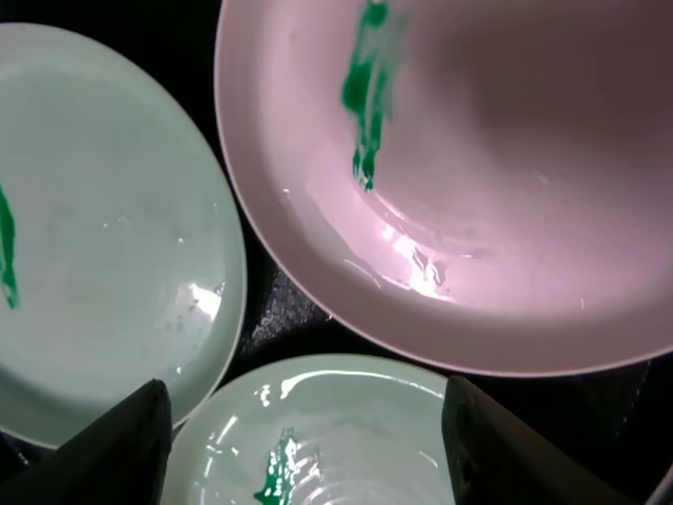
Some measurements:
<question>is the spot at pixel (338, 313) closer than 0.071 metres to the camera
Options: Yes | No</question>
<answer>No</answer>
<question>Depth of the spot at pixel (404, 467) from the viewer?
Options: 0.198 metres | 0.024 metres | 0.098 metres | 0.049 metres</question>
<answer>0.198 metres</answer>
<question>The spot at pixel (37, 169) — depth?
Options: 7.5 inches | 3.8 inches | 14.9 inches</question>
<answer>7.5 inches</answer>
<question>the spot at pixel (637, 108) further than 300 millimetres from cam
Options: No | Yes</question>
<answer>No</answer>
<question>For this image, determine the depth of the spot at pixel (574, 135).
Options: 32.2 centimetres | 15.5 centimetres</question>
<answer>15.5 centimetres</answer>
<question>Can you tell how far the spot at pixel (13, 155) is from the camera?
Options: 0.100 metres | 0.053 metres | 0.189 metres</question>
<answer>0.189 metres</answer>
